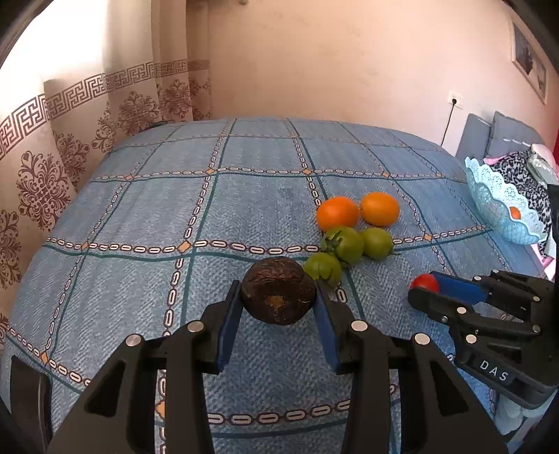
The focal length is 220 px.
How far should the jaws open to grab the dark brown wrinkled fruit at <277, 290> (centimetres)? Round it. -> 4 centimetres
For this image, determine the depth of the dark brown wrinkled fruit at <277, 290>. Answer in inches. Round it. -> 4 inches
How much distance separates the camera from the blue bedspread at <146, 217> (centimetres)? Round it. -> 20 centimetres
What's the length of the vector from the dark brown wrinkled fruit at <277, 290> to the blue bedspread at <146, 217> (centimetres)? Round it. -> 17 centimetres
